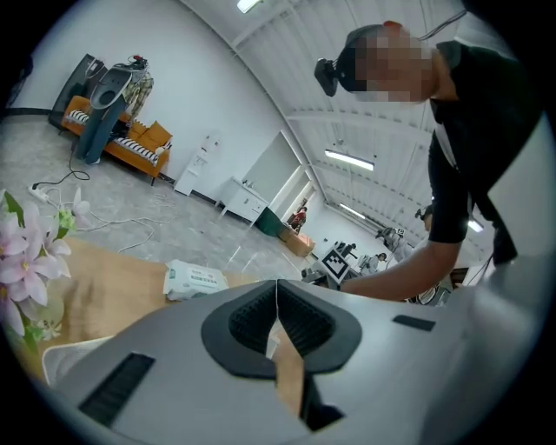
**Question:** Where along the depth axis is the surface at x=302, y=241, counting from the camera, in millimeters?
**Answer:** 4196

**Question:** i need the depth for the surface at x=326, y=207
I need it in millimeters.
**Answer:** 5393

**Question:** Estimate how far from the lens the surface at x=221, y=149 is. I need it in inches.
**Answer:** 96.6

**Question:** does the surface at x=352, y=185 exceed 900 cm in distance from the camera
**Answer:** nope

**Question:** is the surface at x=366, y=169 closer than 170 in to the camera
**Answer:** yep

